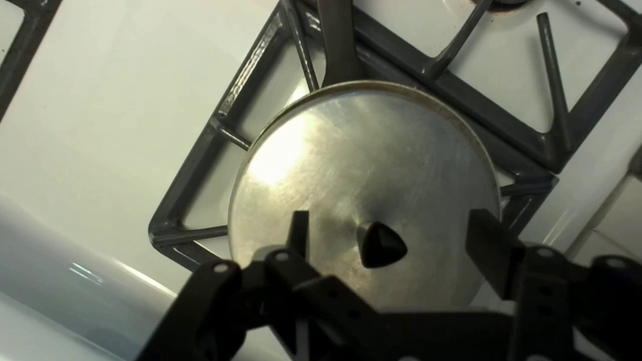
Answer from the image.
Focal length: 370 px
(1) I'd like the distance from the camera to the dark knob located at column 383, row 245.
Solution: 17.3 centimeters
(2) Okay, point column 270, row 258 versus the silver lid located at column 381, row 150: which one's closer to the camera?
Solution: point column 270, row 258
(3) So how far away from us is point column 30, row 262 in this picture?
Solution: 31.4 centimeters
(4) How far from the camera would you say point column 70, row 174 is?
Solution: 30.4 centimeters
